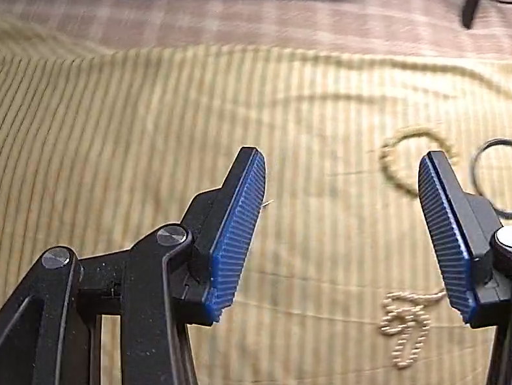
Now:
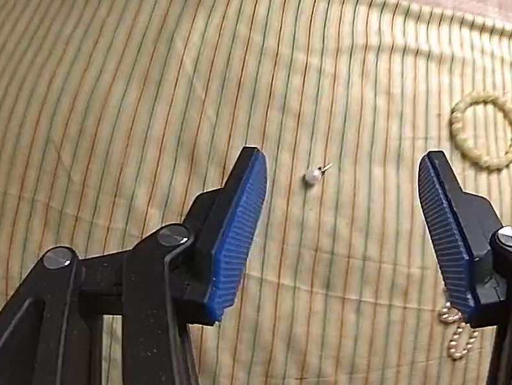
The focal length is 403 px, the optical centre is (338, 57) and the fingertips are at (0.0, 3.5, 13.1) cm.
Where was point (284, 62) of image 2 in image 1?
[229, 116]
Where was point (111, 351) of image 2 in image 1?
[109, 354]
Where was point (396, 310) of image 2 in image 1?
[337, 323]
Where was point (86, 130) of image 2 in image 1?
[73, 181]
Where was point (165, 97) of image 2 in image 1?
[134, 152]
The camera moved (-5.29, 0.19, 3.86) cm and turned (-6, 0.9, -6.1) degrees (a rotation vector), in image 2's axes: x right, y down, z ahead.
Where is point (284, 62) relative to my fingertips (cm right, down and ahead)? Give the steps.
Same point in image 1: (229, 116)
Lens distortion: too large to triangulate
Depth by eye ≈ 24.1 cm
Right of the camera = (x − centre x) × depth / focal length = (284 − 338) × 24.1 / 403 = -3.2 cm
Down from the camera = (y − centre y) × depth / focal length = (62 − 57) × 24.1 / 403 = 0.3 cm
Offset = (right, down, depth) − fingertips = (-3.2, 0.3, 24.1) − (0.0, 3.5, 13.1) = (-3.2, -3.2, 11.0) cm
Between the fingers? no
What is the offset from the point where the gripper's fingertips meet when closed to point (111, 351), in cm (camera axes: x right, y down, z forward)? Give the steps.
Same point in image 1: (109, 354)
Lens distortion: too large to triangulate
Depth by eye ≈ 13.6 cm
Right of the camera ≈ -11.3 cm
Down from the camera ≈ 14.7 cm
Offset = (right, down, depth) − fingertips = (-11.3, 14.7, 13.6) − (0.0, 3.5, 13.1) = (-11.3, 11.2, 0.5) cm
Between the fingers? no
